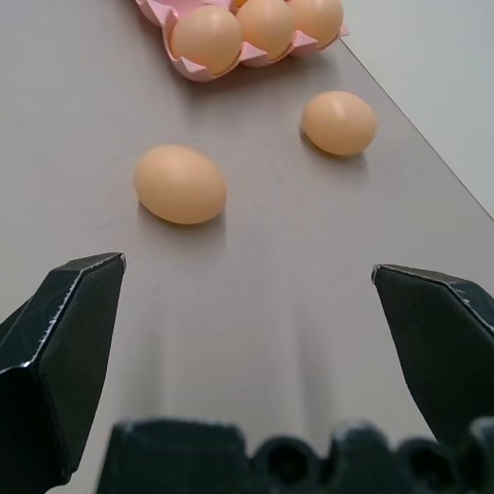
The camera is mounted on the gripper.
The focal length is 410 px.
From the image, the width of the tan egg located at (340, 122) is estimated at 4.5 centimeters.
